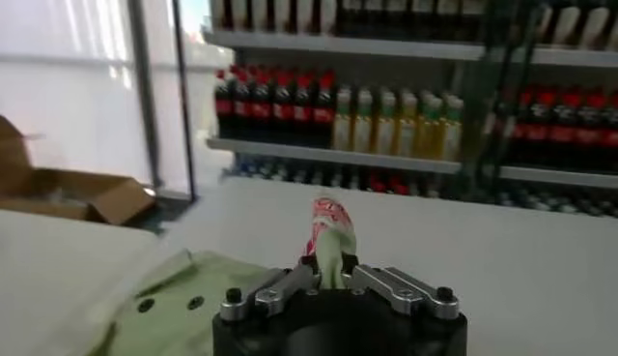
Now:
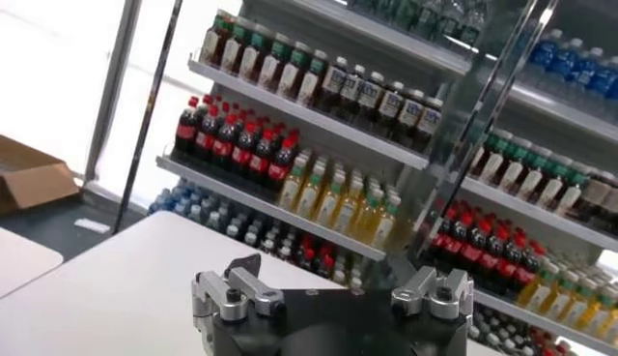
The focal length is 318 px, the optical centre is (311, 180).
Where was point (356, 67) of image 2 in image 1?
out of view
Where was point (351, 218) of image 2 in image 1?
[412, 138]
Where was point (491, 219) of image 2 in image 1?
[576, 89]
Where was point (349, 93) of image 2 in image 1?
[373, 3]
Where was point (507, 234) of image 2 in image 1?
[601, 100]
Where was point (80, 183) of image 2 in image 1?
[152, 192]
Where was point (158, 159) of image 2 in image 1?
[208, 141]
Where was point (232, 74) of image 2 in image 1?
[248, 31]
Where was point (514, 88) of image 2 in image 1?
out of view
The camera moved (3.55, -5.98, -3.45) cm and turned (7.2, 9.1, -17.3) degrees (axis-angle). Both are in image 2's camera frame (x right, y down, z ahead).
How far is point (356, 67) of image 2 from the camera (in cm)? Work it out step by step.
Same point in image 1: out of view, so can't triangulate
Depth ≈ 105.5 cm
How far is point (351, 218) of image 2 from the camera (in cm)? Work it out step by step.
Same point in image 1: (412, 138)
Lens distortion: small
With the camera's turn undone = (412, 138) rotated by (-7.2, -9.1, 17.3) degrees = (361, 202)
Parallax in y = 202 - 218 = -16 px
Pixels from centre = 202 - 180 = 22 px
Depth = (focal length * move down - pixels from centre * move ahead) / parallax = (318 * (-5.98) - 22 * (-3.45)) / (-16) = (-1901.64 - (-75.9)) / (-16) = -1825.74 / (-16) = 114.1 cm
